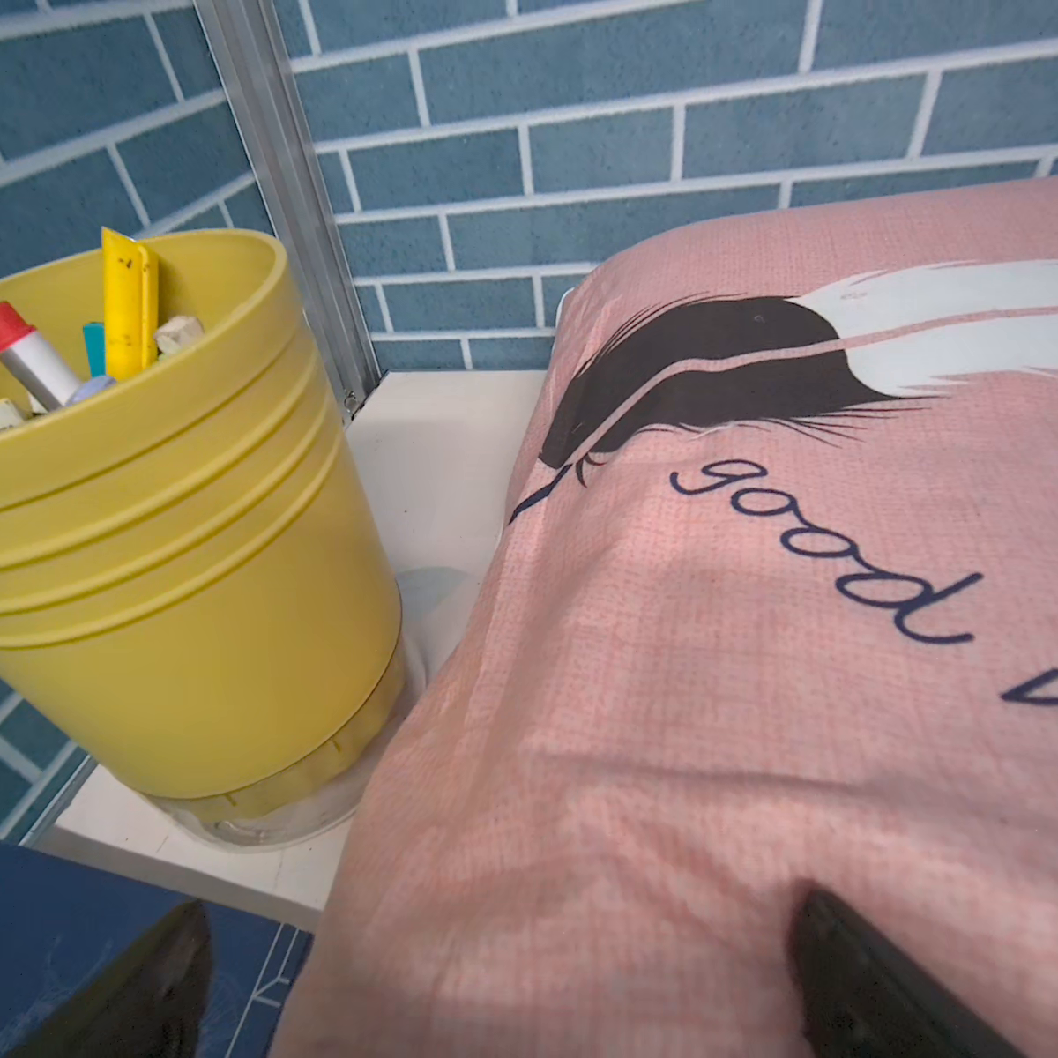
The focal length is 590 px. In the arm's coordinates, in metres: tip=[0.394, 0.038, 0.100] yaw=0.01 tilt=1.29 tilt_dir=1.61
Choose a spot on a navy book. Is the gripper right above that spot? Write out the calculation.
Navy book: pixel (41, 933)
Spot straight below the gripper: (515, 880)
Gap right in the image ≈ -0.188 m
Gap up in the image ≈ 0.031 m, after correcting for the viewing angle (in raw pixels, the point is below the landing spot)
Image right, in the arm's axes = (cos(yaw), sin(yaw)) = (cos(0.01), sin(0.01)) = (1.000, 0.010)
Image up, in the arm's axes = (-sin(yaw), cos(yaw)) = (-0.010, 1.000)
Move = gap right × image right + gap up × image up = -0.188 × (1.000, 0.010) + 0.031 × (-0.010, 1.000) = (-0.188, 0.029) m
New position = tip + move = (0.394, 0.038) + (-0.188, 0.029) = (0.206, 0.067) m
Length of the move = √((-0.188)² + 0.029²) = 0.190 m
Lined up (within 0.02 m)? 0.190 ≥ 0.02, so no
